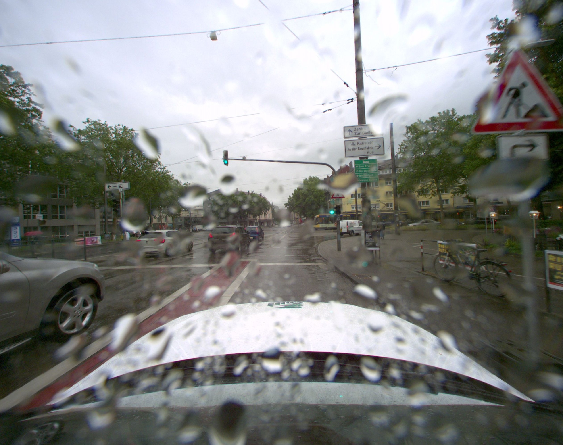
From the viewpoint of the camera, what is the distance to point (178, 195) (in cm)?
7191

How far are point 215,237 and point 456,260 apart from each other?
33.4ft

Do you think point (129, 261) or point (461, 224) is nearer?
point (129, 261)

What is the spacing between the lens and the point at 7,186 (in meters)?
28.0

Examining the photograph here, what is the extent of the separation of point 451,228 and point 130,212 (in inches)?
1421

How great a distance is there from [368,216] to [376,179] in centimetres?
167

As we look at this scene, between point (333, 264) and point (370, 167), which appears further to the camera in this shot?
point (370, 167)

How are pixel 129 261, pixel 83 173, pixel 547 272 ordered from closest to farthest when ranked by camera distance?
pixel 547 272 → pixel 129 261 → pixel 83 173

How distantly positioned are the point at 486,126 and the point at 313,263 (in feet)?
23.7

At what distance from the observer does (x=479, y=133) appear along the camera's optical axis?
191 cm

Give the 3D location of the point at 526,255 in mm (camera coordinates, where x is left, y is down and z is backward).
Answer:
(-11928, 1577, -10483)

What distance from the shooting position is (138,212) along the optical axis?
10.8m

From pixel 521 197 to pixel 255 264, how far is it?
22.8 m

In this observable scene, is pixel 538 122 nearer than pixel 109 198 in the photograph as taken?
Yes

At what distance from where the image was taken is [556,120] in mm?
1888

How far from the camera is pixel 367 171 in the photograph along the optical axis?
30.9ft

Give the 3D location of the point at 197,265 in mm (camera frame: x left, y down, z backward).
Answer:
(3281, 1653, -8560)

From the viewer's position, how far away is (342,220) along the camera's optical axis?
24.9 metres

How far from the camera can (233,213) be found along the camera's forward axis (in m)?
80.0

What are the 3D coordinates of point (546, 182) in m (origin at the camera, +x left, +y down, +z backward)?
(-15.57, -2.34, -12.58)

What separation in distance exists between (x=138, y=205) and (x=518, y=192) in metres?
25.9

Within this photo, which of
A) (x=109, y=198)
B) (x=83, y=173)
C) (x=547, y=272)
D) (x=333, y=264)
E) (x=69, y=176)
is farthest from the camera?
(x=109, y=198)

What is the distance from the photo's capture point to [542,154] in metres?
12.6
